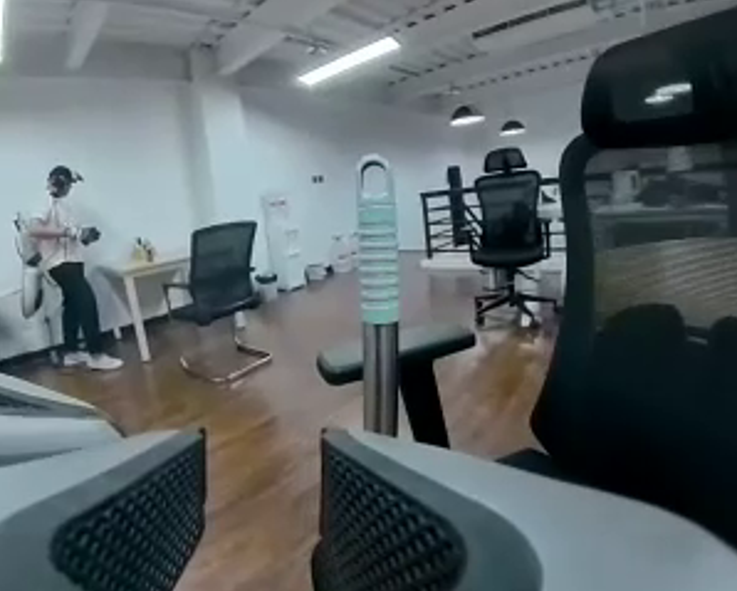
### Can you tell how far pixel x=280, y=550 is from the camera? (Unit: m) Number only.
1.02

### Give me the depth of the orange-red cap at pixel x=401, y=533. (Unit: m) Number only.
not in view

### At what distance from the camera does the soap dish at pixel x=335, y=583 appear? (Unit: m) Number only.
not in this picture

